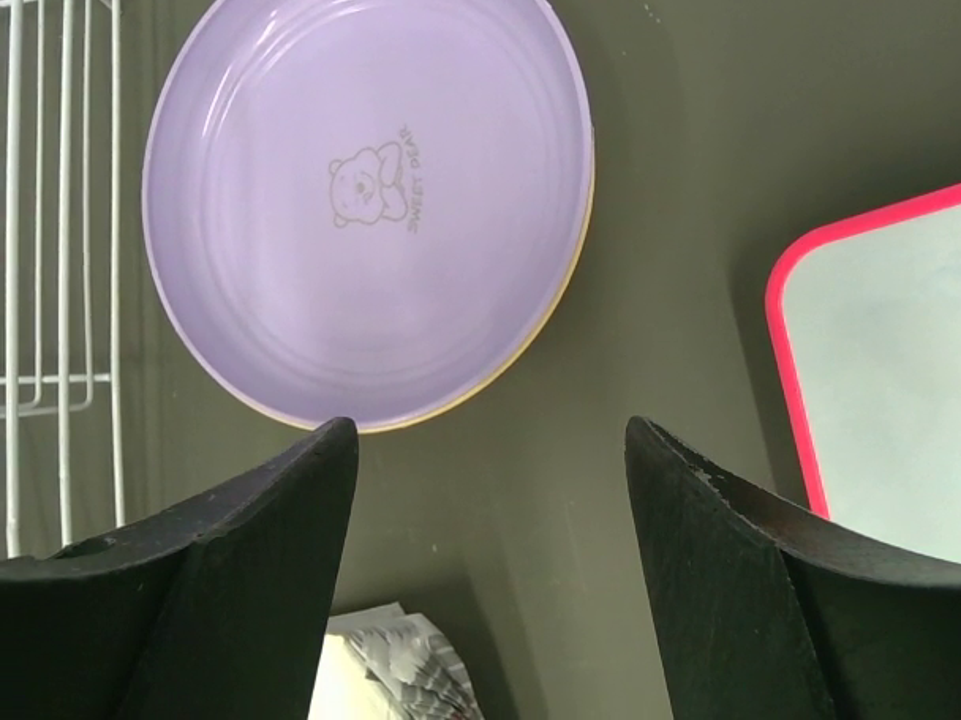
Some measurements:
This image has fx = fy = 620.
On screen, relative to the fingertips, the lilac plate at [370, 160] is higher.
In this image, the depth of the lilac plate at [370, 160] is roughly 10.8 in.
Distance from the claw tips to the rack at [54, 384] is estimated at 11.3 in.
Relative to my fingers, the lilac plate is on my left.
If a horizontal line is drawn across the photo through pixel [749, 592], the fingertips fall above it.
